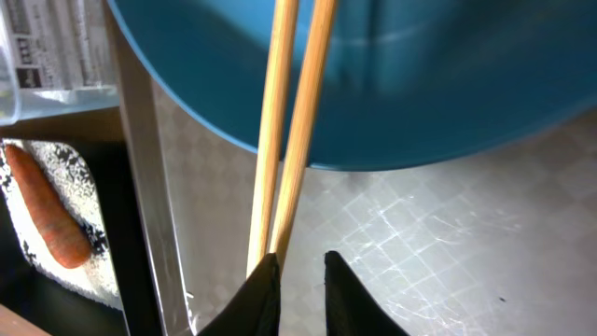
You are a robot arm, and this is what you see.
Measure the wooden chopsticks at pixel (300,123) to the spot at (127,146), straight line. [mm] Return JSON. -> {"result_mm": 154}
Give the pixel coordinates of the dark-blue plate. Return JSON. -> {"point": [421, 76]}
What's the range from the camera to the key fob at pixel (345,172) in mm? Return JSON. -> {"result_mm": null}
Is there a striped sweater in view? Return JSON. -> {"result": false}
